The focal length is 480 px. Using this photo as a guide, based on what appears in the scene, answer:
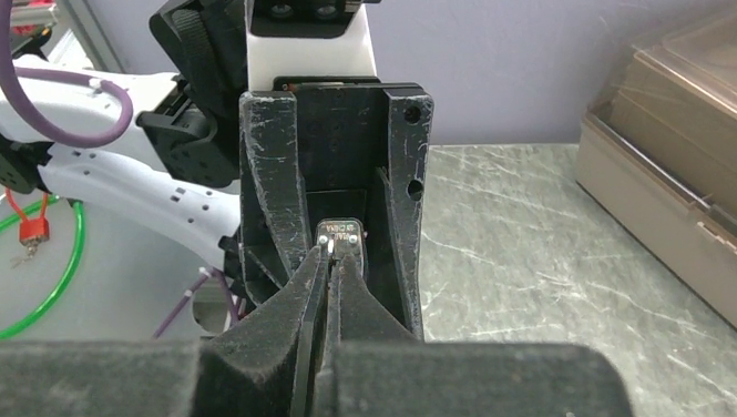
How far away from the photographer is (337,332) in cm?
8.4

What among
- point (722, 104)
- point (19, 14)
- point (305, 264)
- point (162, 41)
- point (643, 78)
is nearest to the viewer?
point (305, 264)

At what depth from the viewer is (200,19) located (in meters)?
0.250

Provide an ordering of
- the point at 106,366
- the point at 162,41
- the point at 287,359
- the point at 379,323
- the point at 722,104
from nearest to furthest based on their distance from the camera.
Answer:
the point at 106,366, the point at 287,359, the point at 379,323, the point at 162,41, the point at 722,104

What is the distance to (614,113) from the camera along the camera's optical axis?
551 millimetres

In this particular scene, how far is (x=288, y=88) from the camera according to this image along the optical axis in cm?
20.4

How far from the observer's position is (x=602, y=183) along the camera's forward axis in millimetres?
599

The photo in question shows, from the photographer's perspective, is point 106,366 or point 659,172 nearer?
point 106,366

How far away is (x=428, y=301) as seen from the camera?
1.836ft

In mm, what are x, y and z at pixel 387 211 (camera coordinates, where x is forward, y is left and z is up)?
(209, -8, -1)

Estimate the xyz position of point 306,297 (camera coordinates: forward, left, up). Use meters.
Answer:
(0.102, 0.013, -0.019)

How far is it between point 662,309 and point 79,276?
2.292ft

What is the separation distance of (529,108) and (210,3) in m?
0.550

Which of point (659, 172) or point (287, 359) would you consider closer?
point (287, 359)

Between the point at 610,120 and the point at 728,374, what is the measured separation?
28.6 cm

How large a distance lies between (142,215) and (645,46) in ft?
1.759

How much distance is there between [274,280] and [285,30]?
10.6 centimetres

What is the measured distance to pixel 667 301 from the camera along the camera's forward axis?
542 mm

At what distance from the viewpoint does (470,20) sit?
59.4 centimetres

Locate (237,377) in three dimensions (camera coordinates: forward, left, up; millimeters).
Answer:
(42, 12, -15)

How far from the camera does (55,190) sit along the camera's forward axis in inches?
18.89

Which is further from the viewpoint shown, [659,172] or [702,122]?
[659,172]

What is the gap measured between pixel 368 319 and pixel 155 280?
0.576 meters
